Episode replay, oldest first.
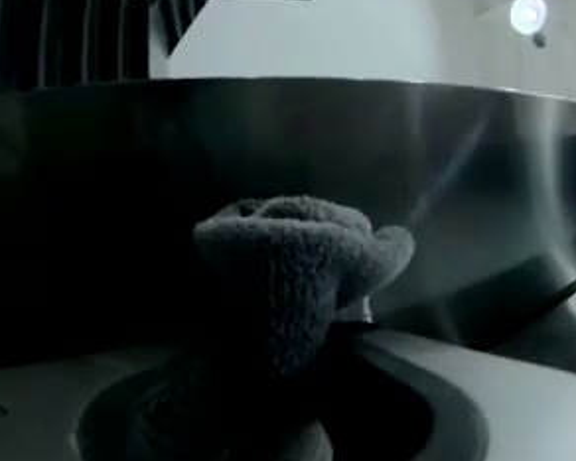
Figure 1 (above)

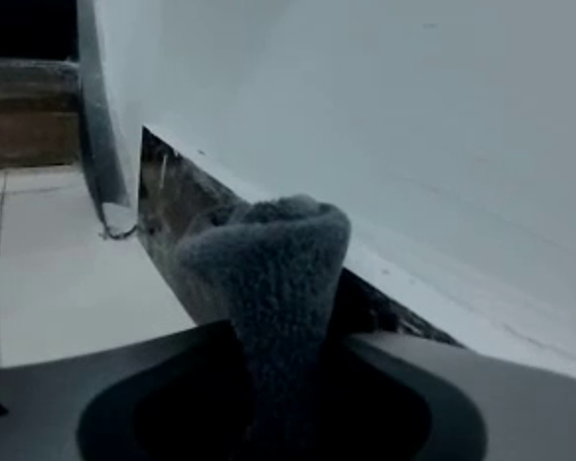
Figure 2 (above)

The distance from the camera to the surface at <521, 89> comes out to 0.2 feet.
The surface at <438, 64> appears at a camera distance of 0.3 feet.
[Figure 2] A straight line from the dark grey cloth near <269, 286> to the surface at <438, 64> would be 0.3 feet long.
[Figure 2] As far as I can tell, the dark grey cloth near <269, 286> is 0.3 feet from the camera.
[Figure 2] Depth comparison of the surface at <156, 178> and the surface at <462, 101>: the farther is the surface at <156, 178>.
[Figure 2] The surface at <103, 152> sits 1.0 feet from the camera.
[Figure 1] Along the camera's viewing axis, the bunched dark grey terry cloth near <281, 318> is 0.3 feet out.
